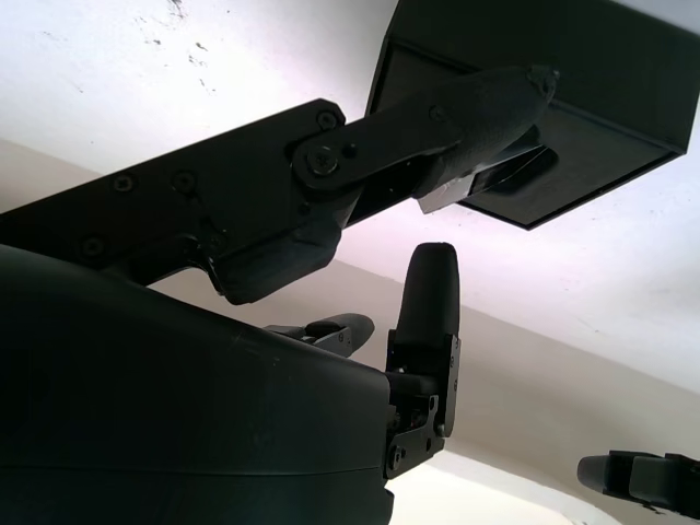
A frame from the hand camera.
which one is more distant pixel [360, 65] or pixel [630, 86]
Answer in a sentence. Checking pixel [360, 65] against pixel [630, 86], the farther from the camera turns out to be pixel [360, 65].
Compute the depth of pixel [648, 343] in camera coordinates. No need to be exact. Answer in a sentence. The camera is separated from pixel [648, 343] by 51 cm.
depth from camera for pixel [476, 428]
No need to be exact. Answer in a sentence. Along the camera's viewing axis, pixel [476, 428] is 97 cm out.
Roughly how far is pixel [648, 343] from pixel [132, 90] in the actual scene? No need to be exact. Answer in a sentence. A string stretched from pixel [648, 343] to pixel [132, 90] would measure 60 cm.
